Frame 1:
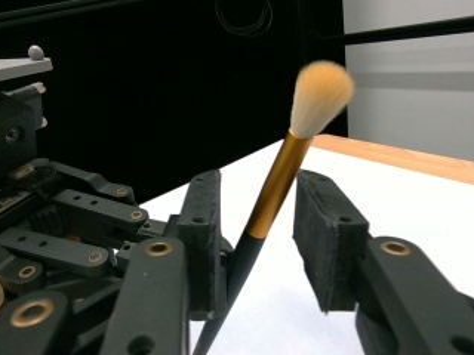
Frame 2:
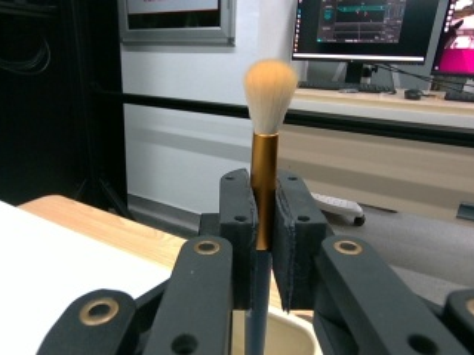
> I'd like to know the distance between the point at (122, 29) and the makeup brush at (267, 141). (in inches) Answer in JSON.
{"answer_in": 69.0}
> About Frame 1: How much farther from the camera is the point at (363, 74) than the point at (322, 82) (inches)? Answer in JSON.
{"answer_in": 61.7}
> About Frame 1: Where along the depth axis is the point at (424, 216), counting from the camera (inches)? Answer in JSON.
{"answer_in": 13.3}
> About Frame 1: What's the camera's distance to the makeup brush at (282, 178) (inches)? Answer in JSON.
{"answer_in": 3.5}
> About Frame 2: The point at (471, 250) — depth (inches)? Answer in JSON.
{"answer_in": 61.7}
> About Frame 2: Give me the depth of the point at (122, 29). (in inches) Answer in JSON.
{"answer_in": 62.2}
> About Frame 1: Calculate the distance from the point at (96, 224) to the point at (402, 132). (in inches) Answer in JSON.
{"answer_in": 66.1}
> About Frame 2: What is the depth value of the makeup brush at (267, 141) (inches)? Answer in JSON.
{"answer_in": 3.7}
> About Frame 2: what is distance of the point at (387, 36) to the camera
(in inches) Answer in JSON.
{"answer_in": 55.5}
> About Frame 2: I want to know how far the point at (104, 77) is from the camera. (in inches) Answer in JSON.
{"answer_in": 55.4}
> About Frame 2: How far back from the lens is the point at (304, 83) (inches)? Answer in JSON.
{"answer_in": 60.8}
